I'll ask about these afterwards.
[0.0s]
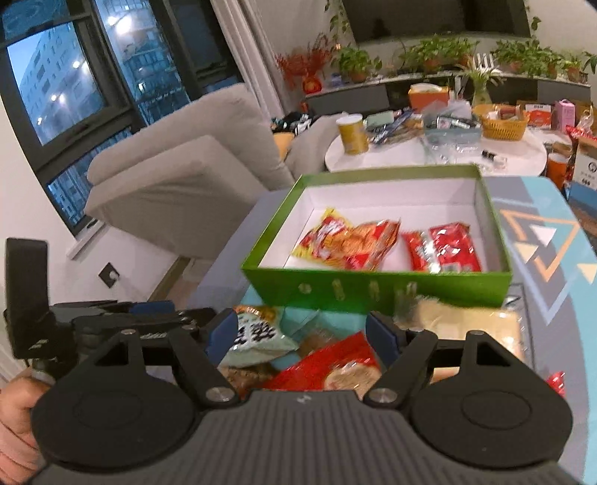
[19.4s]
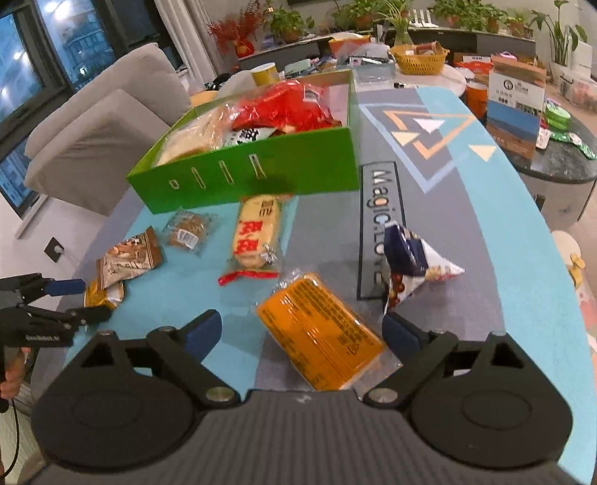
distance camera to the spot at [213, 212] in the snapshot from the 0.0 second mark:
609 millimeters.
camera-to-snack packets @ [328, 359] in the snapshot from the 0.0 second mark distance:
223 millimeters.
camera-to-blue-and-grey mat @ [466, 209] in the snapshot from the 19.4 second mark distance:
207 millimeters.
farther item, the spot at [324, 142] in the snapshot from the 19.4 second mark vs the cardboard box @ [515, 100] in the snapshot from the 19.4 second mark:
The cardboard box @ [515, 100] in the snapshot from the 19.4 second mark.
